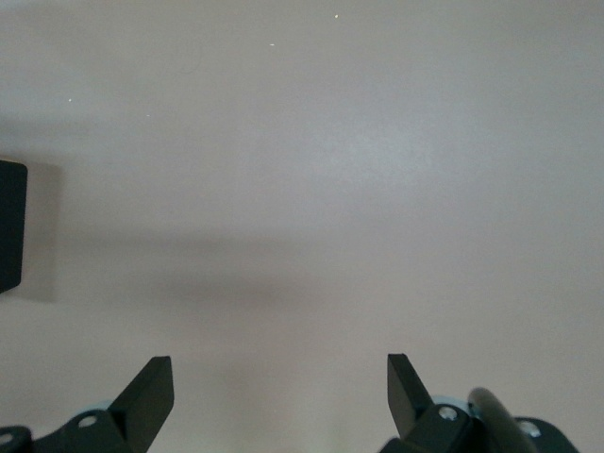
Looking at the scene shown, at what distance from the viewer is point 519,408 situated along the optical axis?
651 mm

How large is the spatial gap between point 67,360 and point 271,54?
0.659m

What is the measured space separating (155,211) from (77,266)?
0.579ft

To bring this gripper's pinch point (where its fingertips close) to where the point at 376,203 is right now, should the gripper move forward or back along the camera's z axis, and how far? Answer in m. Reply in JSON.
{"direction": "forward", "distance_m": 0.457}

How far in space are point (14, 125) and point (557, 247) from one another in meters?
0.957

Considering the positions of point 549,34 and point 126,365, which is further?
point 126,365

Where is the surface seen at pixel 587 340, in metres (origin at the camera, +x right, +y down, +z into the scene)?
(0.496, 0.197, 0.634)

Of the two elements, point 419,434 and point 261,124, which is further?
point 261,124

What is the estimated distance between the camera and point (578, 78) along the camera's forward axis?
23.17 inches

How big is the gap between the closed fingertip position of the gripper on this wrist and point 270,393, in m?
0.557

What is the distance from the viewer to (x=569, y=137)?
599 millimetres

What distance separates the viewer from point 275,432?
2.201 feet

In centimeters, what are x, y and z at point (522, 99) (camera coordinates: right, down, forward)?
(35.9, -21.1, 59.5)

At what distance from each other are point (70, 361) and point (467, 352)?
0.723m

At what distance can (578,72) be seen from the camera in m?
0.587

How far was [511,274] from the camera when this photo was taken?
626 millimetres

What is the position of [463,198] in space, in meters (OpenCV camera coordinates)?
(0.270, -0.050, 0.616)

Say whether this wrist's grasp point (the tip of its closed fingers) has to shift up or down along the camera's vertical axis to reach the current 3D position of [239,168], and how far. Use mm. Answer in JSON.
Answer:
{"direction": "up", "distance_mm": 161}

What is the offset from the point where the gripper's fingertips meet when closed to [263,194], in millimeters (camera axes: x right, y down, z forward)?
(-59, -116, 462)

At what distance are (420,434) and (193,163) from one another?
0.595 m

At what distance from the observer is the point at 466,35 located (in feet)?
1.928

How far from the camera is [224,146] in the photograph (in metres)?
0.619

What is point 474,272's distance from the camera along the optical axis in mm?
628

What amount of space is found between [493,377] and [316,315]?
0.334m

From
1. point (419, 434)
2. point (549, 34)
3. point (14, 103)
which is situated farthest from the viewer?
point (14, 103)

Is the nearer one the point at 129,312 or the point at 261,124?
the point at 261,124

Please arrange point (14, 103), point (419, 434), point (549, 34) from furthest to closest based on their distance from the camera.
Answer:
point (14, 103), point (549, 34), point (419, 434)
